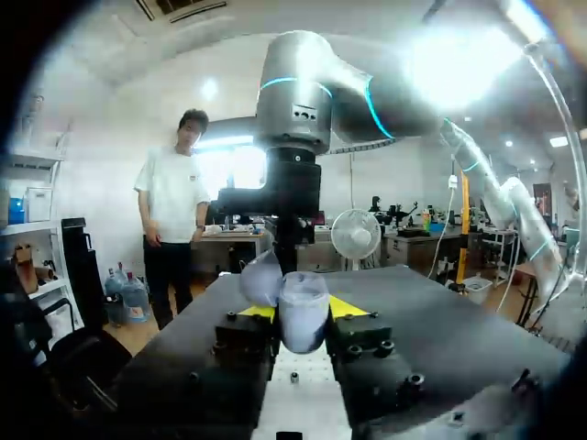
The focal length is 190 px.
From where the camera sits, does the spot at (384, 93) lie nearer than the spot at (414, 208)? yes
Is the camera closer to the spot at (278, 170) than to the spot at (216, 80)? yes
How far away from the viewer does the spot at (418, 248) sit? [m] roughly 1.39 m
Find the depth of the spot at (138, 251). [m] roughly 1.91 m
